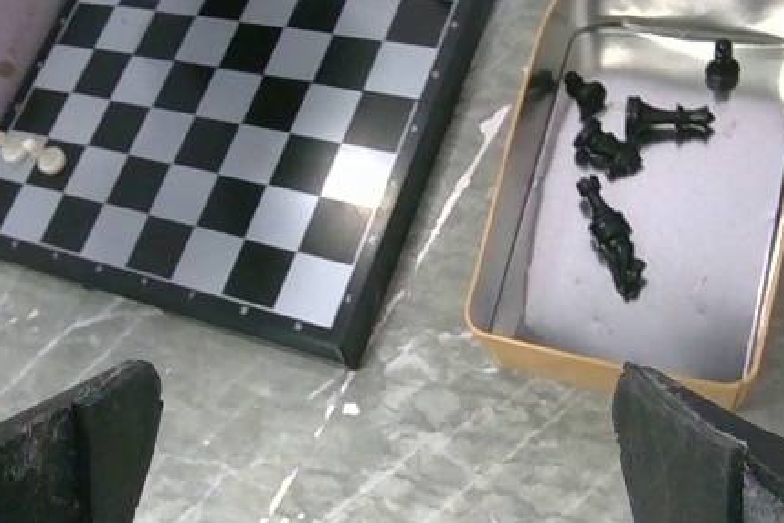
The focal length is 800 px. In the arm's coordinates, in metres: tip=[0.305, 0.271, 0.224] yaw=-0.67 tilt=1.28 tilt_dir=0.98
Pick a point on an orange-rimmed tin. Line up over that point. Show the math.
Orange-rimmed tin: at (722, 273)
Where the gripper would land: (534, 520)
Offset right in the image ≈ 0.091 m
Offset up in the image ≈ 0.103 m
Image right, in the arm's axes = (cos(yaw), sin(yaw)) = (cos(-0.67), sin(-0.67)) = (0.784, -0.621)
Image up, in the arm's axes = (-sin(yaw), cos(yaw)) = (0.621, 0.784)
Move = offset right × image right + offset up × image up = 0.091 × (0.784, -0.621) + 0.103 × (0.621, 0.784) = (0.135, 0.024) m
New position = tip + move = (0.305, 0.271) + (0.135, 0.024) = (0.440, 0.295) m
Distance to move = √(0.135² + 0.024²) = 0.137 m
Lined up before the move (within 0.02 m)? 0.137 ≥ 0.02, so no
